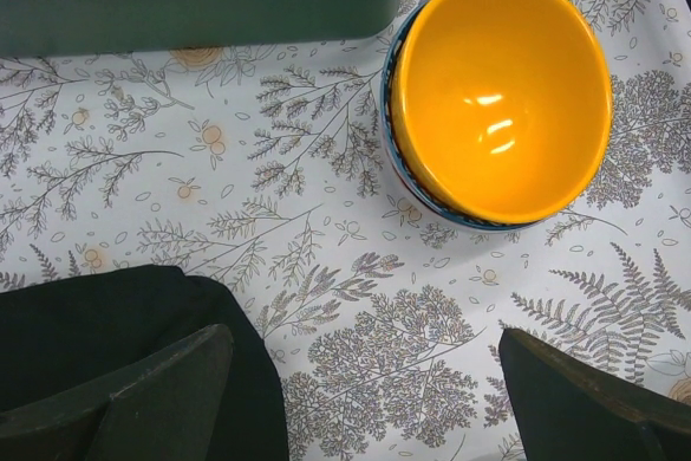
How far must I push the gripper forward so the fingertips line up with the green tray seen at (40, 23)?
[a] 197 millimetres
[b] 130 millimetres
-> a
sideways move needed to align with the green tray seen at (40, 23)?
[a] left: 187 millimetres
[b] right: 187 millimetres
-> a
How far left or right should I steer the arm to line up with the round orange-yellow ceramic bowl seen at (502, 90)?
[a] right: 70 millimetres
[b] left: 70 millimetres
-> a
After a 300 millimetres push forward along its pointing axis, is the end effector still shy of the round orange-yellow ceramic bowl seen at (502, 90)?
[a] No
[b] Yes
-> a
